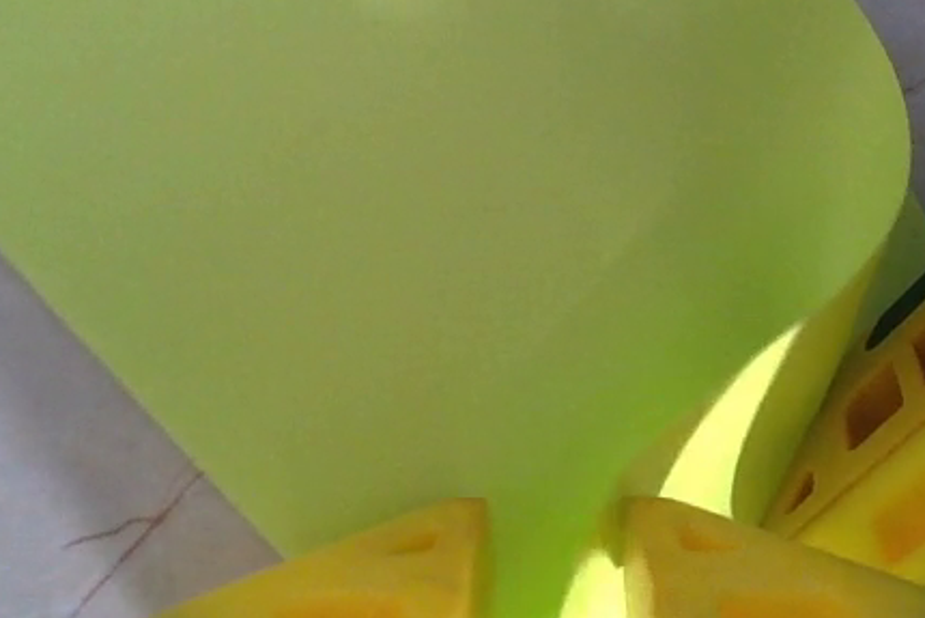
Q: State the up/down offset of the paper at (x=396, y=65) from the gripper's pointing line in the end effector's frame. (Unit: centimetres) Answer in a sentence.
A: Jog 4.8 cm up.
Q: Is the paper at (x=396, y=65) leftward or rightward of the gripper? Tell me briefly.
A: Looks like left.
Q: How far must I push the gripper forward so the fingertips line up with the paper at (x=396, y=65)? (Unit: centimetres) Tell me briefly.
A: 2.2 cm ahead.
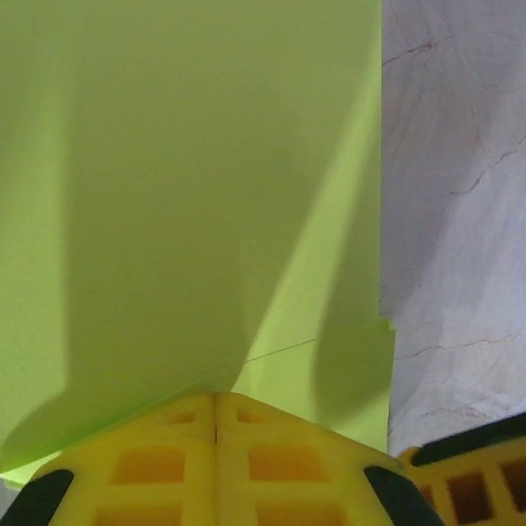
Q: State the up/down offset of the paper at (x=148, y=132) from the gripper's pointing line in the end effector's frame. (Unit: centimetres) Answer in a sentence.
A: Jog 5.5 cm up.
Q: Is the paper at (x=148, y=132) leftward or rightward of the gripper? Tell me briefly.
A: Looks like left.
Q: How far must I push the gripper forward so the fingertips line up with the paper at (x=148, y=132)? (Unit: centimetres) Tell me briefly.
A: 1.1 cm ahead.
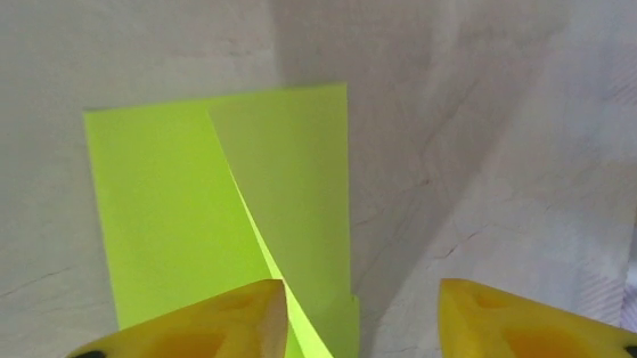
Q: Is the paper at (x=184, y=241) leftward or rightward of the gripper? Tell me briefly.
A: Looks like left.
Q: How far must I push the gripper forward so the fingertips line up with the paper at (x=184, y=241)? (Unit: centimetres) Tell me briefly.
A: 4.6 cm ahead.
